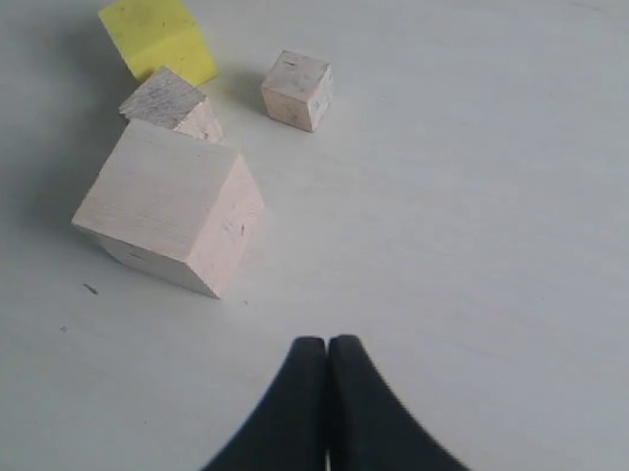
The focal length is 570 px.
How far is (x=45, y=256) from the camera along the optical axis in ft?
1.441

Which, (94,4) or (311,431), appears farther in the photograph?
(94,4)

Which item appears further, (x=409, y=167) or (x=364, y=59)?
(x=364, y=59)

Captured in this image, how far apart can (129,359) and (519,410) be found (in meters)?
0.256

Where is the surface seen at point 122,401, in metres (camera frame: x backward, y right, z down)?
(-0.388, -0.127, 0.110)

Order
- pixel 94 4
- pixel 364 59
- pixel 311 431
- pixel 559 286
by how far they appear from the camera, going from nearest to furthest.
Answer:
1. pixel 311 431
2. pixel 559 286
3. pixel 364 59
4. pixel 94 4

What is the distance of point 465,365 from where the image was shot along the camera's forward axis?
1.212 ft

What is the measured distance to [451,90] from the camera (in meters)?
0.454

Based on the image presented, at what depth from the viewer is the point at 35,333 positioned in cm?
41.5

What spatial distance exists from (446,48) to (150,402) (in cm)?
35.2

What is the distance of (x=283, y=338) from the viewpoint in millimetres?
391

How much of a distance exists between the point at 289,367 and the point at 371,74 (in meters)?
0.406

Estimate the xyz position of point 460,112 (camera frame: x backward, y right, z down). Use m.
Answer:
(-0.445, 0.113, -0.095)

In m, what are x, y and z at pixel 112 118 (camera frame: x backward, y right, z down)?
(-0.483, -0.168, -0.098)

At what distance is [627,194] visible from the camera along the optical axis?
1.318 ft

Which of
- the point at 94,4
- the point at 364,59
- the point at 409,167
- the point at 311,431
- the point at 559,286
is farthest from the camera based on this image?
the point at 94,4

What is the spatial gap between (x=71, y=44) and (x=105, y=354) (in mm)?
291

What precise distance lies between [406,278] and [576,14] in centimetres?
26.9

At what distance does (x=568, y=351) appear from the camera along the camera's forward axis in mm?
365

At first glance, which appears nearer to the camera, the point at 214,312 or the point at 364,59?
the point at 214,312

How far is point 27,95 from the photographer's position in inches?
19.88

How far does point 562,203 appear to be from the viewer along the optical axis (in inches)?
15.94

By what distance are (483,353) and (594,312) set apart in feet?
0.251
